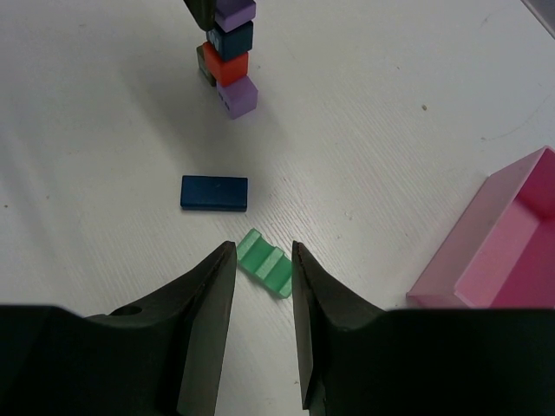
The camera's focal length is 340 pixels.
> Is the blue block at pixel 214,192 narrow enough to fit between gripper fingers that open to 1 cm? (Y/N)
N
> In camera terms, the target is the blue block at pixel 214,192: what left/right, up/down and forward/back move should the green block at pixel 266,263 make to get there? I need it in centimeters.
4.8 cm left, 6.0 cm up and 2.5 cm forward
